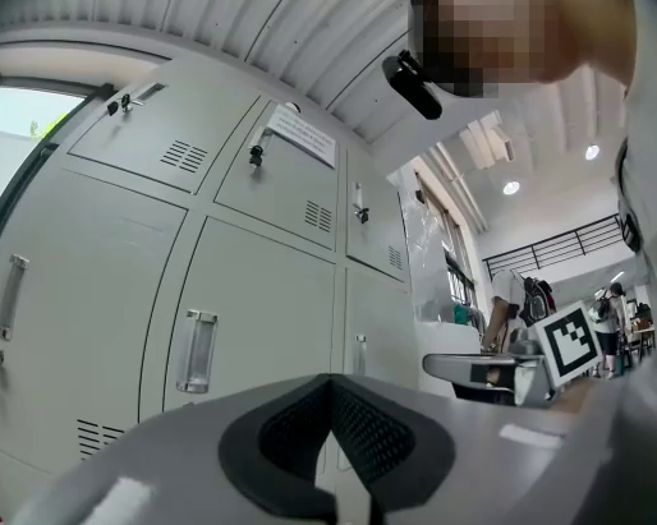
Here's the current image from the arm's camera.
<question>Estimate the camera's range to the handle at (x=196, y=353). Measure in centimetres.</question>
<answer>20.9 centimetres</answer>
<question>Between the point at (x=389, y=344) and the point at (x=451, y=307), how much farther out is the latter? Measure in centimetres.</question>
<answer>42.2 centimetres</answer>
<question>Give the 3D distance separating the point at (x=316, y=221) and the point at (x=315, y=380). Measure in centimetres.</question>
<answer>36.5 centimetres</answer>
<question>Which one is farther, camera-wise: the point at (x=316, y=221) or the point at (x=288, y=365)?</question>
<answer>the point at (x=316, y=221)</answer>
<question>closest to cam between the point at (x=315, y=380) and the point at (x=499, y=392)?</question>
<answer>the point at (x=315, y=380)</answer>
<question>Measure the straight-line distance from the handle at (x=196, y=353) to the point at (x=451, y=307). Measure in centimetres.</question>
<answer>104.6 centimetres</answer>
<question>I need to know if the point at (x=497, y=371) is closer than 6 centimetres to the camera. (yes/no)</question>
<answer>no</answer>
